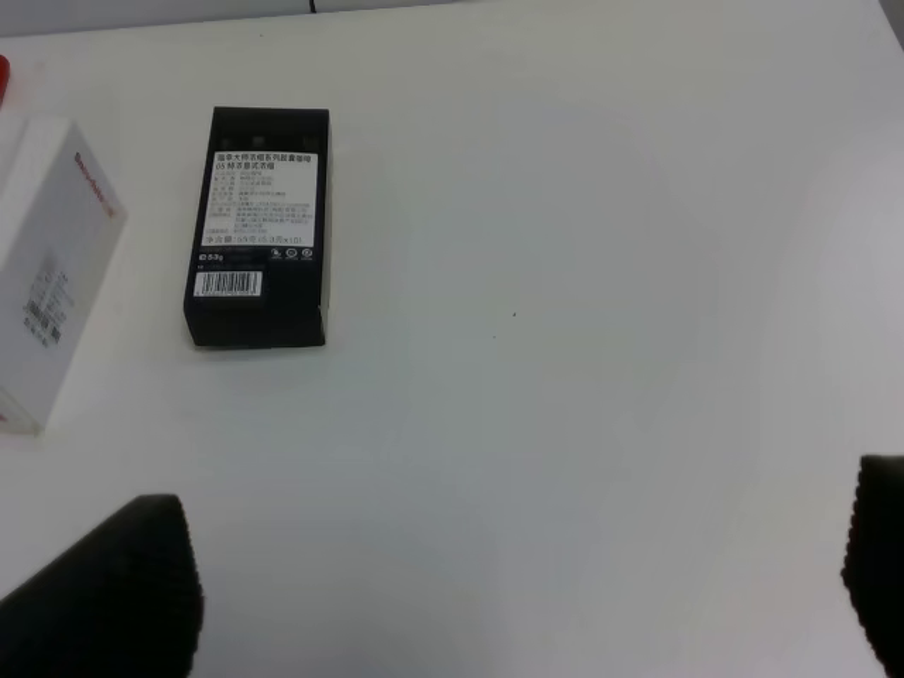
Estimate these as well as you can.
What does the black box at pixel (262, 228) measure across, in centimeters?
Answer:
About 6.8 centimeters
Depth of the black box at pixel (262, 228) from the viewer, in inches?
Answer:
About 17.9 inches
